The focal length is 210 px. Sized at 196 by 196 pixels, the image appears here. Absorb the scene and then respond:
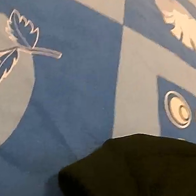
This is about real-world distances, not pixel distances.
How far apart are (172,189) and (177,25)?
0.24 metres

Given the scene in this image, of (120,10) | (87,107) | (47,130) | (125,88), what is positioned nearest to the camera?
(47,130)

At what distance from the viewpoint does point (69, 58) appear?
144 mm

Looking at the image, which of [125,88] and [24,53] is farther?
[125,88]

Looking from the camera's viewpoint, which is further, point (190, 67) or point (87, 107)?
point (190, 67)

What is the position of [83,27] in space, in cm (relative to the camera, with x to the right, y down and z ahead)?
(-1.3, -5.9, 16.9)

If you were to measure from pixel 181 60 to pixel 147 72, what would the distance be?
7.5cm

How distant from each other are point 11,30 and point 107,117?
89 millimetres

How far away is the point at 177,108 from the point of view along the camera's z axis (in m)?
0.18

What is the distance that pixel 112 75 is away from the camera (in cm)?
15.6

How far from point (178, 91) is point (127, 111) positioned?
7.5cm

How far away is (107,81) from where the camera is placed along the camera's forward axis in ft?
0.49

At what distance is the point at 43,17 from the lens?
151 millimetres

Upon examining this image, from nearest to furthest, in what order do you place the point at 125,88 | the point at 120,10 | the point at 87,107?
1. the point at 87,107
2. the point at 125,88
3. the point at 120,10

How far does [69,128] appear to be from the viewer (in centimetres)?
11.8

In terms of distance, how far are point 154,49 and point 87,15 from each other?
0.08m

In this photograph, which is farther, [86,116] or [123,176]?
[86,116]

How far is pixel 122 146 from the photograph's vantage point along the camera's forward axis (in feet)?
0.39

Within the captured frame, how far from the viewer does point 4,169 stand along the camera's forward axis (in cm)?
8.9

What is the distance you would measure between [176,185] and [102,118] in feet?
0.21

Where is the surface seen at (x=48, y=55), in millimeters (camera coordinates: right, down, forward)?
(-33, -29, 136)

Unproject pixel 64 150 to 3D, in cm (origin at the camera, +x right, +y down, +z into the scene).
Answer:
(-1.9, 2.7, 11.0)

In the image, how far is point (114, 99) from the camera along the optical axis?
146 mm
